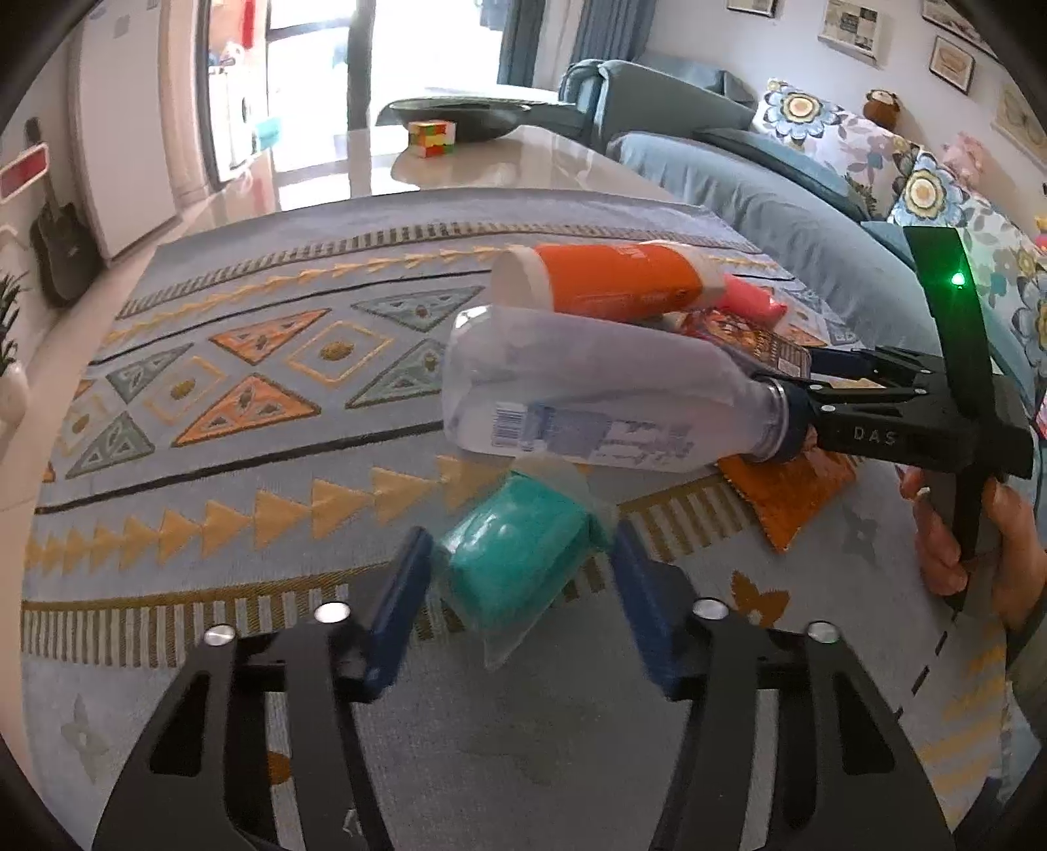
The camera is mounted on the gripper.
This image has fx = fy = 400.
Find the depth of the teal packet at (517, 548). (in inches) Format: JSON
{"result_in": 4.5}
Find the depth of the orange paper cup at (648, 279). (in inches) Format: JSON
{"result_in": 7.5}
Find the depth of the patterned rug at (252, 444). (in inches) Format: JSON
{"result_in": 6.0}
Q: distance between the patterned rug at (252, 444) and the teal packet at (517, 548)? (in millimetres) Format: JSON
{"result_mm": 130}
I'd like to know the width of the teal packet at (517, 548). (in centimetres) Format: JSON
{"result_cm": 3.8}
